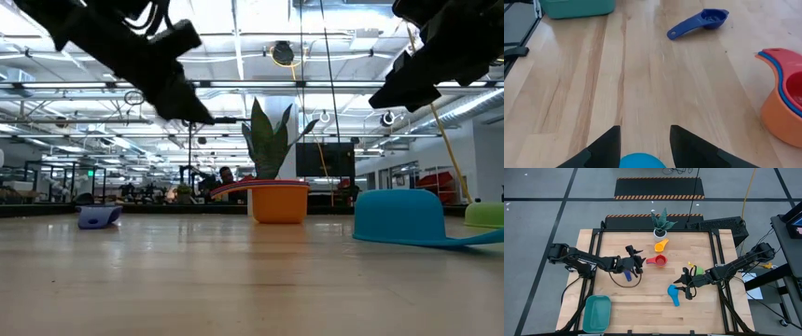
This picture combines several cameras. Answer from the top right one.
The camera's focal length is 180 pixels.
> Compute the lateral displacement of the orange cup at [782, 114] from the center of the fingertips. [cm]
Estimate: 16.2 centimetres right.
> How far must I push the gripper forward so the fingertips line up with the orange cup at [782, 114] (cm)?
8.4 centimetres in the pointing direction.
